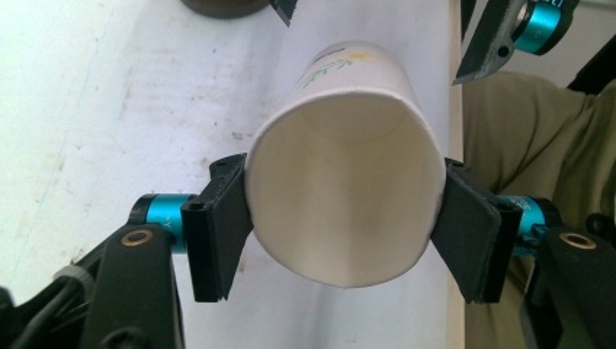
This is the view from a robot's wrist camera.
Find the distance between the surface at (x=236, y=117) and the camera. Close to 251 mm.
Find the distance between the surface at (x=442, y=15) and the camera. Close to 277 mm.
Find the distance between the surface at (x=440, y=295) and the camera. Close to 211 mm.
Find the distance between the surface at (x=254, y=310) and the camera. Close to 210 mm.
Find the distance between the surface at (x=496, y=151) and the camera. Close to 339 mm.
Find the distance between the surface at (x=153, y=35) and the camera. Close to 276 mm.
